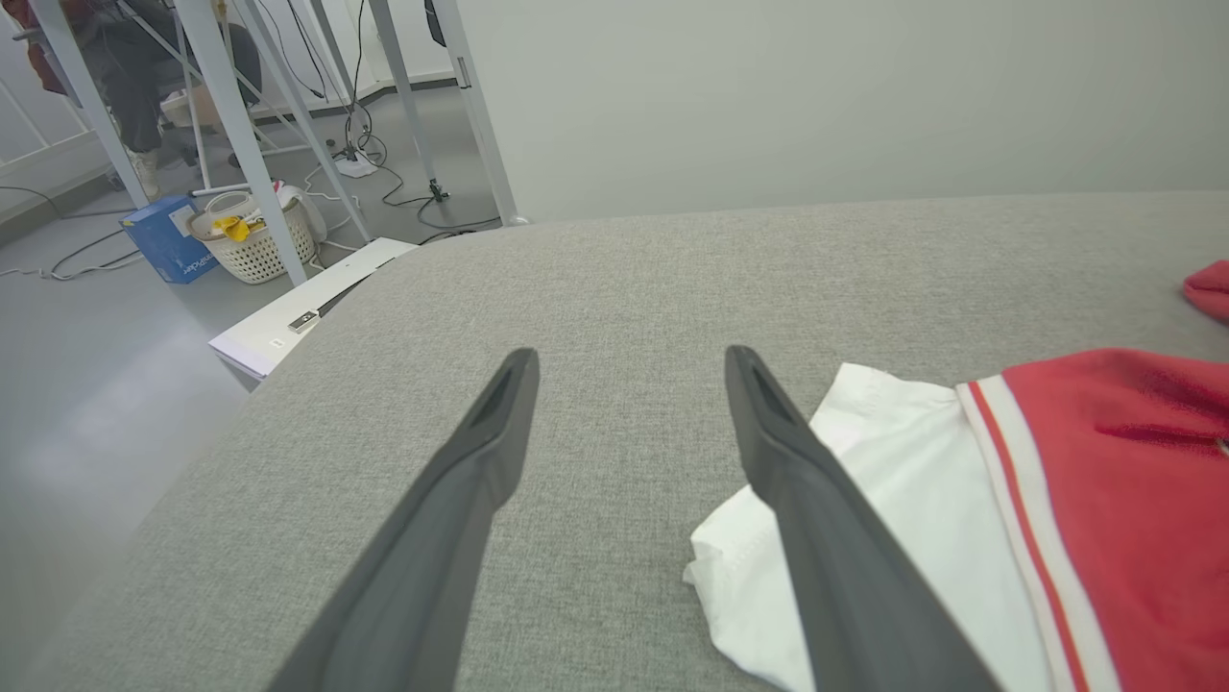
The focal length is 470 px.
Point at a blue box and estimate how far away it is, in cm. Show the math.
Pixel: (156, 224)
Opposite edges: (152, 204), (191, 280)
Span in the image = √((191 − 152)² + (280 − 204)²) = 85 px
Real span ≈ 19.3 cm
Depth = focal length × real span ÷ span in the image = 470 × 19.3 ÷ 85 = 106.7 cm
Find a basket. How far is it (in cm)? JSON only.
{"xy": [250, 258], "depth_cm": 102.1}
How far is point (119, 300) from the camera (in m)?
1.16
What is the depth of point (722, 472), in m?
0.18
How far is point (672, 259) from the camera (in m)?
0.30
